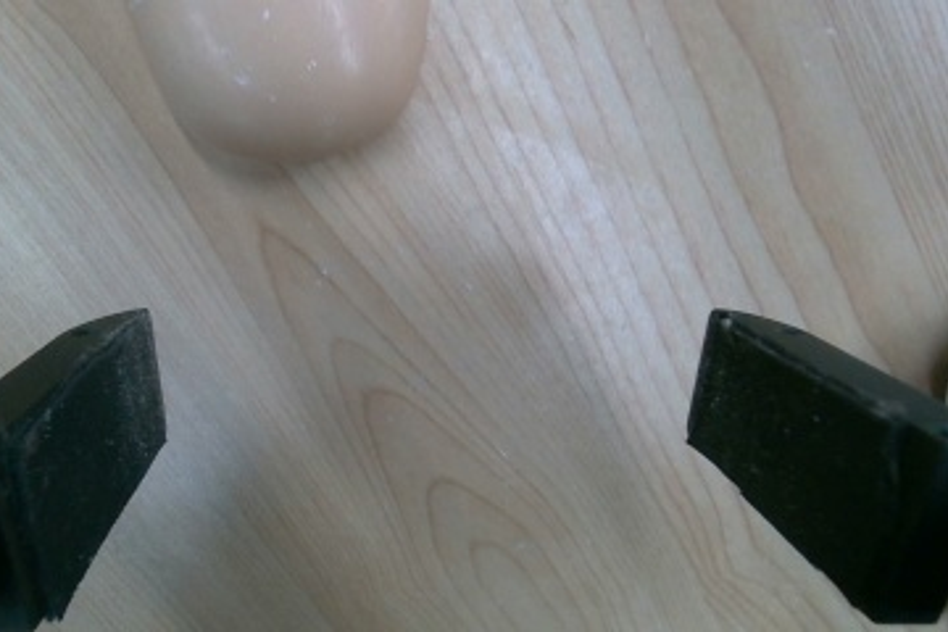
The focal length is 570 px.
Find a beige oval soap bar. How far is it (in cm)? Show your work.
Position in the image: (285, 72)
Edge pixels: (156, 80), (414, 80)
Size in pixels = 414 - 156 = 258 px
True size ≈ 5.0 cm
Depth = focal length * true size / size in pixels = 570 * 5.0 / 258 = 11.0 cm
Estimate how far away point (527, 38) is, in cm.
12.4
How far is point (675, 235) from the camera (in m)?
0.135
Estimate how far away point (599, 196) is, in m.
0.132
